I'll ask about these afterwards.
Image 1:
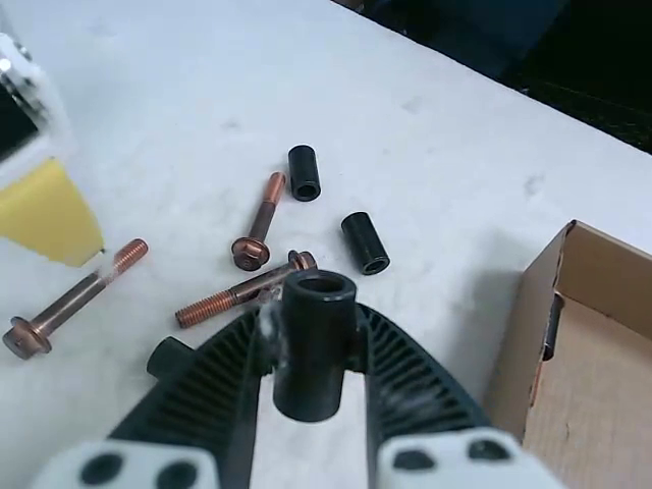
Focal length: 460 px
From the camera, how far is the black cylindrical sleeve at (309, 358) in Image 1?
11.9 centimetres
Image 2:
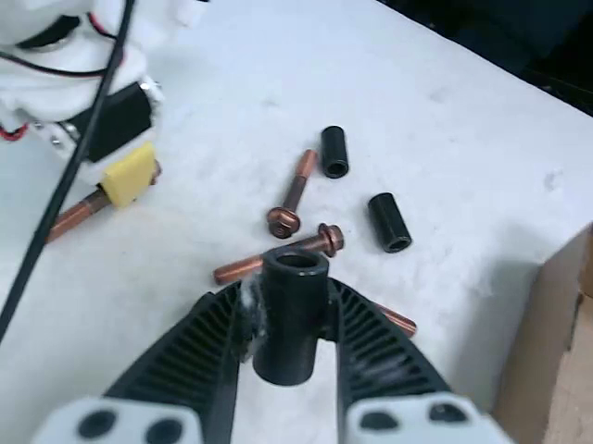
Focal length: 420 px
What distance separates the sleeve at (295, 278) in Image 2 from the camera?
11.6 centimetres
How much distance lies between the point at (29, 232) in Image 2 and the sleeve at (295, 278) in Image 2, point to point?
17.8 centimetres
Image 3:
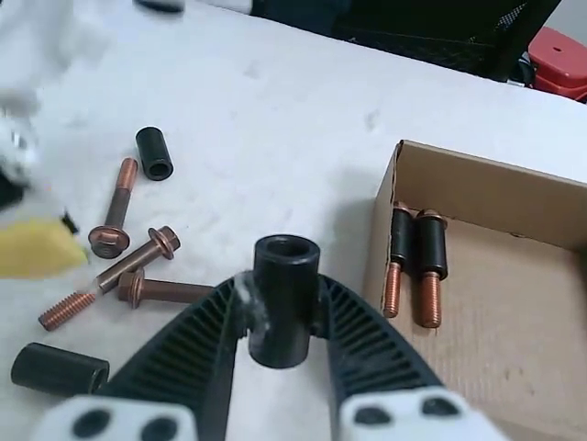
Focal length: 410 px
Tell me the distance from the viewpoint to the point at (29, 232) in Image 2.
22.2 centimetres
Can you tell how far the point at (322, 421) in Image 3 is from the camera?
19.6 centimetres
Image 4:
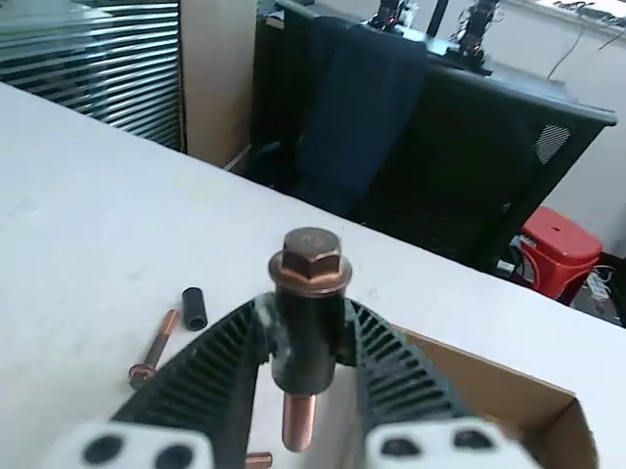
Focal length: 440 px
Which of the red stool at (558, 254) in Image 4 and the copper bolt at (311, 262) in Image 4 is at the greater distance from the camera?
the red stool
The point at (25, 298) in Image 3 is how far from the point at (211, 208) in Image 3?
11.1 centimetres
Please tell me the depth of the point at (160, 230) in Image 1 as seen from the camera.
26.1 centimetres
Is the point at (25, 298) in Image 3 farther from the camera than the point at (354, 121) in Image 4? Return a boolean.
false
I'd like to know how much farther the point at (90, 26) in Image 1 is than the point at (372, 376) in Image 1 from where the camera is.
26.8 centimetres
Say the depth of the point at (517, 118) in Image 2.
38.1 centimetres
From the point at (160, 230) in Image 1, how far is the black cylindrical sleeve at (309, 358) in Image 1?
17.4 centimetres
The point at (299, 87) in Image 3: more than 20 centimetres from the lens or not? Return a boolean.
true
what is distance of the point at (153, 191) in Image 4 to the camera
51.2 centimetres
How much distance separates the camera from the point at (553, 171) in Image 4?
70.8 centimetres
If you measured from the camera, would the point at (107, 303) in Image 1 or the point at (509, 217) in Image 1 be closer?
the point at (107, 303) in Image 1
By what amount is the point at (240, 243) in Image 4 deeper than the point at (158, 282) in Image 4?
7.5 centimetres
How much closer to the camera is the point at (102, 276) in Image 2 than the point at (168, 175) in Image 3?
6.0 centimetres
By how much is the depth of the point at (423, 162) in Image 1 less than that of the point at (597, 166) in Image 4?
171.5 centimetres
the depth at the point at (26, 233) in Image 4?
40.8 centimetres
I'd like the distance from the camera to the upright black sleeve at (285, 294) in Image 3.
11.7 centimetres
